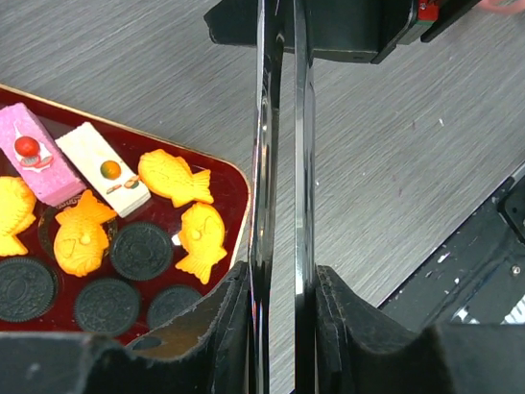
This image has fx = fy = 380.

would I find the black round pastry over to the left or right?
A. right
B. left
B. left
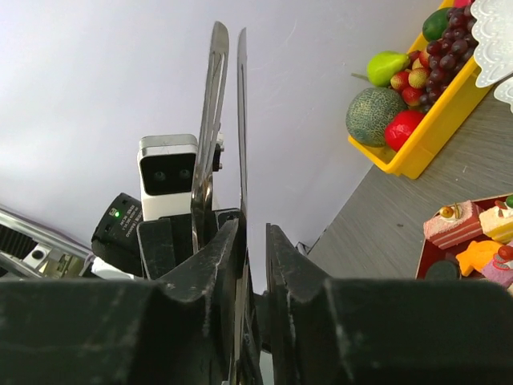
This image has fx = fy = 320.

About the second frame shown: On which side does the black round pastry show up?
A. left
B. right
B. right
